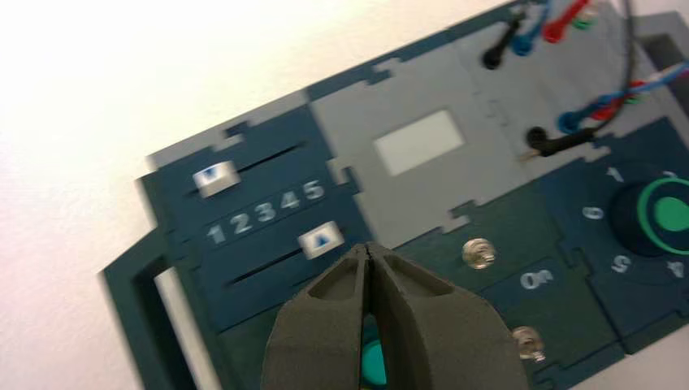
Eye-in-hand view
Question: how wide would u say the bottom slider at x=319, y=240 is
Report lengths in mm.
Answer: About 14 millimetres.

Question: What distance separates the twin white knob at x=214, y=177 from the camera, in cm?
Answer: About 19 centimetres.

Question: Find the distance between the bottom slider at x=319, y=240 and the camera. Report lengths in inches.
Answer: About 8 inches.

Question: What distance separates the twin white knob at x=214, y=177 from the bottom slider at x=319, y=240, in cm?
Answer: About 7 centimetres.

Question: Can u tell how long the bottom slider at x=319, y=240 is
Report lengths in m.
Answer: About 0.02 metres.

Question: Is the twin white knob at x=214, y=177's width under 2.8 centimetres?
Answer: Yes.

